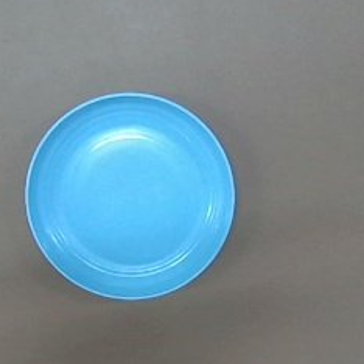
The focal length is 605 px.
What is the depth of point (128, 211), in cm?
59.1
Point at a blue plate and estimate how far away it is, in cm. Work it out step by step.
Position in the image: (131, 193)
Edge pixels: (25, 196), (235, 196)
Size in pixels = 235 - 25 = 210 px
Real size ~ 19.9 cm
Depth = focal length * real size / size in pixels = 605 * 19.9 / 210 = 57.3 cm
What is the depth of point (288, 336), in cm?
63.0
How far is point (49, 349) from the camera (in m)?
0.624
